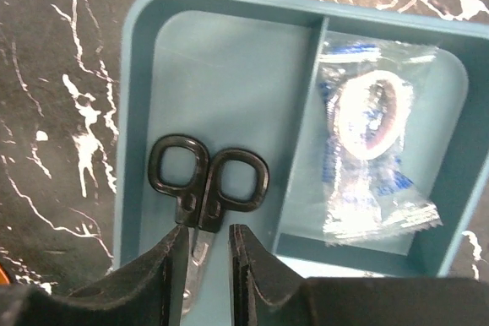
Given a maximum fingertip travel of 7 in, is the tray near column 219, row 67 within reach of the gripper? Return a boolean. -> true
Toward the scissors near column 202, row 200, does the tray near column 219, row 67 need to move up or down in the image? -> down
